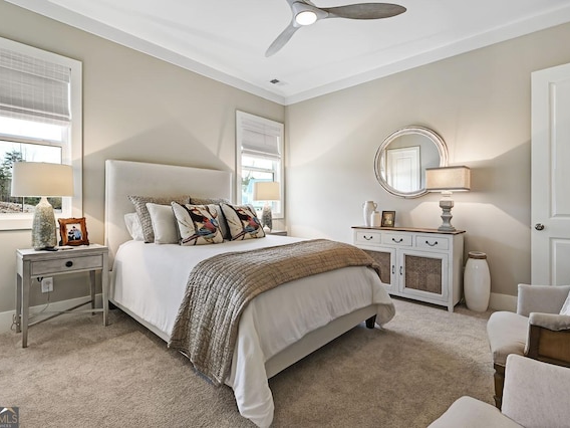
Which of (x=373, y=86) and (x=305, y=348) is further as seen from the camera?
(x=373, y=86)

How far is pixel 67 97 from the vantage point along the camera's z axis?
2808 millimetres

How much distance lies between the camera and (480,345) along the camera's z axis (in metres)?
2.39

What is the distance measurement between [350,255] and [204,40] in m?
2.80

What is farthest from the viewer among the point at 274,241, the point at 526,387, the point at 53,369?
the point at 274,241

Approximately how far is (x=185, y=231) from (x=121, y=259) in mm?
671

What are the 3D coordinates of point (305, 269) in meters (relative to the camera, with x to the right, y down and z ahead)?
(0.13, 0.36, 1.96)

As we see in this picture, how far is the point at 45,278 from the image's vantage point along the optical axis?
2680mm

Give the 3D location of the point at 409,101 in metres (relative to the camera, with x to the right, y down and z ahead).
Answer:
(1.54, -1.39, 3.82)

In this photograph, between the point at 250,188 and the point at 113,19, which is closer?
the point at 113,19

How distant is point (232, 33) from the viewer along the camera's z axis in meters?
3.20

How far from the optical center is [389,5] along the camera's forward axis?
7.26 feet

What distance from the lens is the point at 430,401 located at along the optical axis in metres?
1.70

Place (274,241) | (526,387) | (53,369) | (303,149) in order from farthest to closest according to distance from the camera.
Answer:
1. (303,149)
2. (274,241)
3. (53,369)
4. (526,387)

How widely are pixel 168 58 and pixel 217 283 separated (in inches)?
119

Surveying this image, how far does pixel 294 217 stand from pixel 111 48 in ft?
10.7

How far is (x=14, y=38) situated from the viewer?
2.52m

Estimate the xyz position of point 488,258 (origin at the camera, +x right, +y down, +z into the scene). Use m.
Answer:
(2.16, 0.48, 3.32)

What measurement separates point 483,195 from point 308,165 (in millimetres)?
2395

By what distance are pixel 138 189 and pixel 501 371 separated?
3.24 metres

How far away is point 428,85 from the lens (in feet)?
12.1

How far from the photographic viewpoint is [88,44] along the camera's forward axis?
9.65 ft
